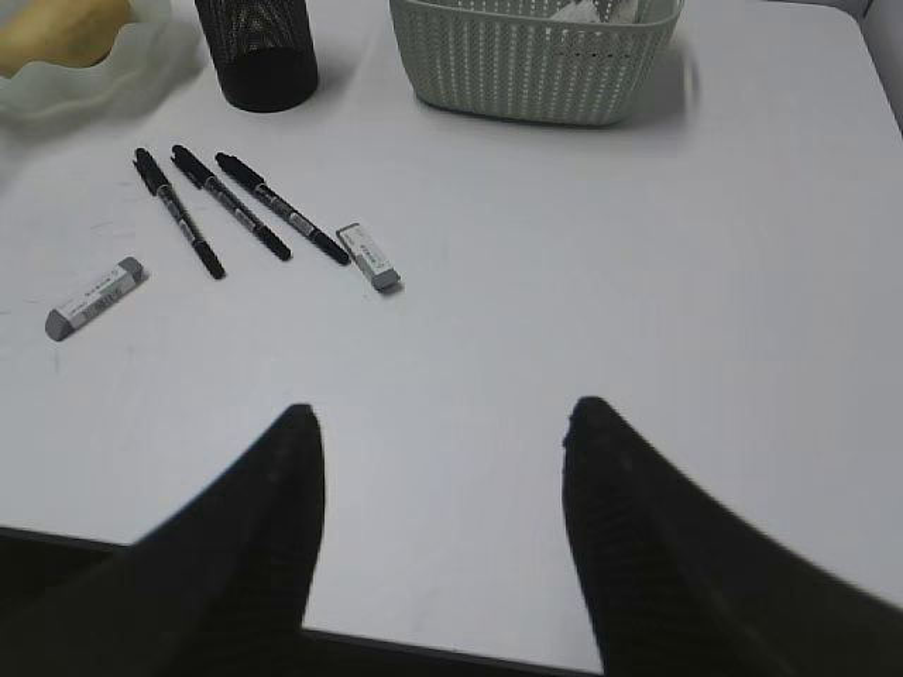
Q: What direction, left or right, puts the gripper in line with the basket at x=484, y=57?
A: Right.
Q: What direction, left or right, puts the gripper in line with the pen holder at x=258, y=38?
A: Left.
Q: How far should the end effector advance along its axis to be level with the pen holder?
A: 40.9 cm.
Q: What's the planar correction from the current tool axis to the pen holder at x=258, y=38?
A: 12.0 cm left; 4.7 cm up.
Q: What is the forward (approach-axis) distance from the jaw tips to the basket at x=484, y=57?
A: 38.9 cm.
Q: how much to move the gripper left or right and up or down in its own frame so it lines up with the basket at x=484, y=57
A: 3.2 cm right; 3.7 cm up.
